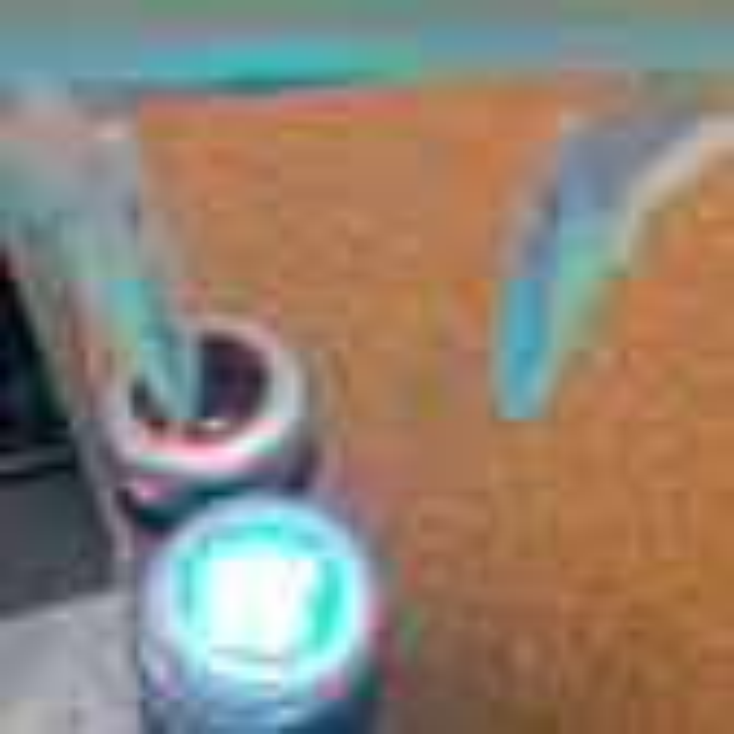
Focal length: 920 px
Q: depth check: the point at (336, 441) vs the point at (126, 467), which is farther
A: the point at (336, 441)
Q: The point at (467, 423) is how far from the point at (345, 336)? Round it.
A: approx. 6cm
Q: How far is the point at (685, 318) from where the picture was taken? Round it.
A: approx. 36cm
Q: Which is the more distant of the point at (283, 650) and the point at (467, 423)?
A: the point at (467, 423)
